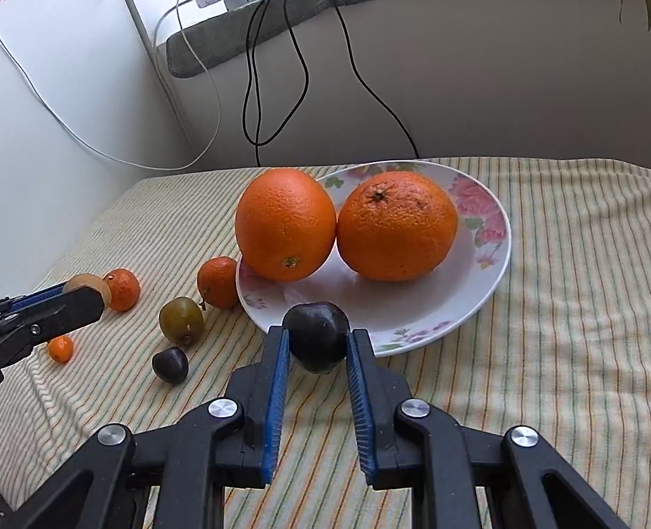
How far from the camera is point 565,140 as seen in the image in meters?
0.376

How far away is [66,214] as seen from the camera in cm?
43.4

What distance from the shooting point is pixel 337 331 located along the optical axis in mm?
122

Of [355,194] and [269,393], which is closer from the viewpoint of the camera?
[269,393]

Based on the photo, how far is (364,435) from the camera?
76 mm

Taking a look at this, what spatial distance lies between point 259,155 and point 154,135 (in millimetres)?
206

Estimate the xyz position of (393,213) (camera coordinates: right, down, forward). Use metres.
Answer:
(0.037, -0.027, 0.192)

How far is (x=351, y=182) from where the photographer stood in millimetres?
289

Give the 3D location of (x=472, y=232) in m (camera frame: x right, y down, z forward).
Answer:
(0.094, -0.020, 0.219)

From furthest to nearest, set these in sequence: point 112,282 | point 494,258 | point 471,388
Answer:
point 112,282 → point 494,258 → point 471,388

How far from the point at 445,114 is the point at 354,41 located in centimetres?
15.1

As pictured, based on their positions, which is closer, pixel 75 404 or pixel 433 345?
pixel 433 345

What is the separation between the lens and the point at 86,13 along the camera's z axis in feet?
1.241

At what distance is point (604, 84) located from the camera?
0.300 meters

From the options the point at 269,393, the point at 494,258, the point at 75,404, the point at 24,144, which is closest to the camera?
the point at 269,393

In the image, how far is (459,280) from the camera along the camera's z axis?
0.199 metres

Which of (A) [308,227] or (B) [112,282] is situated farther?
(B) [112,282]

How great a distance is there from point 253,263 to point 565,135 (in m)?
0.421

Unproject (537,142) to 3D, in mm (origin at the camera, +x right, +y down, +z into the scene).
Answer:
(279, -156, 397)

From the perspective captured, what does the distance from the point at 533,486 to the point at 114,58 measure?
2.222 ft

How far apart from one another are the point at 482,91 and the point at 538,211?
0.741 ft

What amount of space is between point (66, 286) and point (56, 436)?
0.485ft

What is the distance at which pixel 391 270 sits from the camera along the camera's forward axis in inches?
7.86
